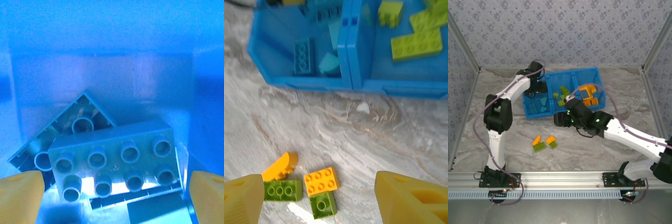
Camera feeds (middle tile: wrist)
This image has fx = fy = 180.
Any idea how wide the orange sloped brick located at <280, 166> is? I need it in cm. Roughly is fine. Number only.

3

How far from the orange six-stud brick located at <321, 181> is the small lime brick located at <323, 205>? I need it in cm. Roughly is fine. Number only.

3

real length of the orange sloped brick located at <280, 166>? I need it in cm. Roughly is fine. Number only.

6

